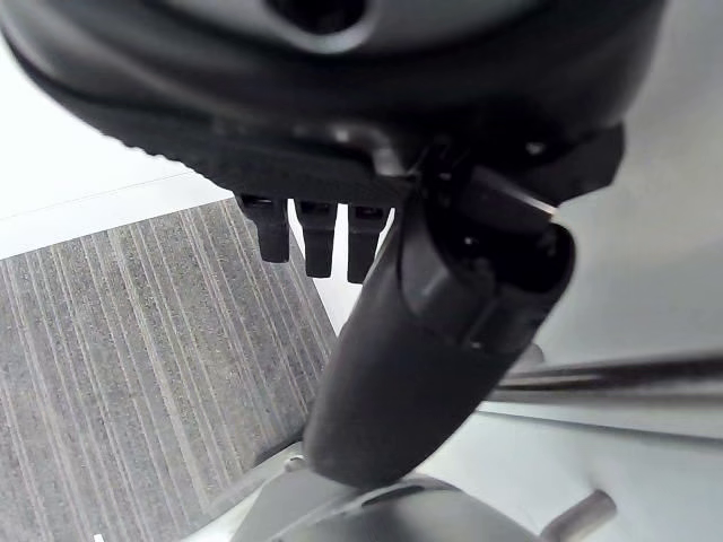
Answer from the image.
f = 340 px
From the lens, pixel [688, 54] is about 7 centimetres away.
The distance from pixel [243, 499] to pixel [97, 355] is 29 centimetres.
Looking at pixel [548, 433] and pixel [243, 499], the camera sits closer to pixel [548, 433].
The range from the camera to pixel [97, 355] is 49 centimetres.
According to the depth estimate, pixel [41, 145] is 39 centimetres from the camera.
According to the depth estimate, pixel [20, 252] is 50 centimetres from the camera.
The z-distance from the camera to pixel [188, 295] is 54 centimetres.
